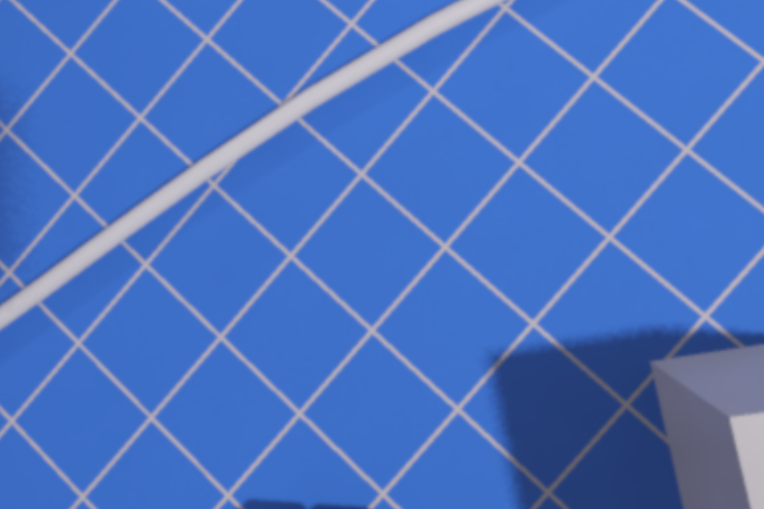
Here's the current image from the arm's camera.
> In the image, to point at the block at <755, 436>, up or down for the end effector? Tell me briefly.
Looks like up.
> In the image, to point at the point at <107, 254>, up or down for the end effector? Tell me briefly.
Looks like up.
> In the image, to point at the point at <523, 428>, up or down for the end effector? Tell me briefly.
Looks like up.
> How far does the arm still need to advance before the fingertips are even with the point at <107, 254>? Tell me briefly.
Looks like 2.7 centimeters.
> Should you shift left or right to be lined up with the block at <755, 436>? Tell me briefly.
Right, that's it.
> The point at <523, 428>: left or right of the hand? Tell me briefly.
The point at <523, 428>? right.
